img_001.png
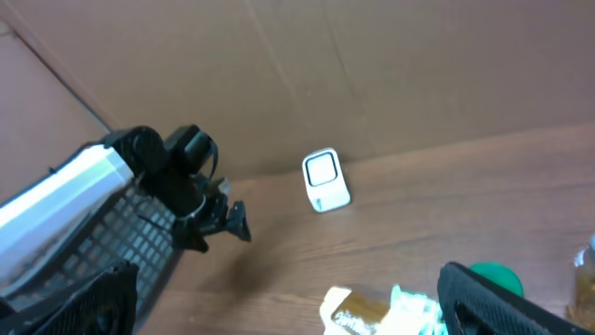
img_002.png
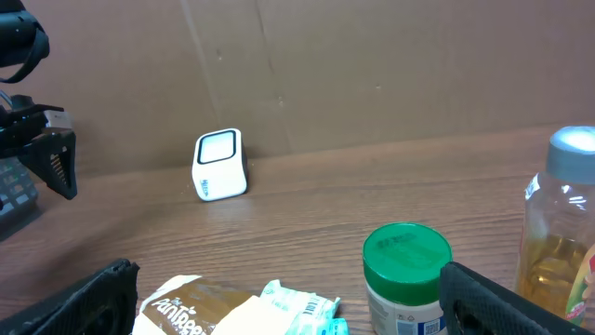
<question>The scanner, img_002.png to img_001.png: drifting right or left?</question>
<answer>right</answer>
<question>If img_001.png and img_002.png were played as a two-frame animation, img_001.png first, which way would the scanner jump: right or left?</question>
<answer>left</answer>
